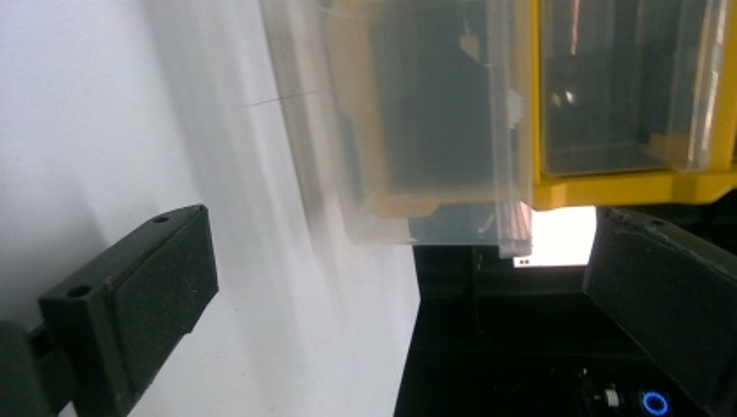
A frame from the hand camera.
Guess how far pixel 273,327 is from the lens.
about 15.6 cm
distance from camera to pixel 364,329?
about 26.8 cm
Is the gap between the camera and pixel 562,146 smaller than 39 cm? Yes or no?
yes
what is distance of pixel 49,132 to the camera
about 7.7 cm
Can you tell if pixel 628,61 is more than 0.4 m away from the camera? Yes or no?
no
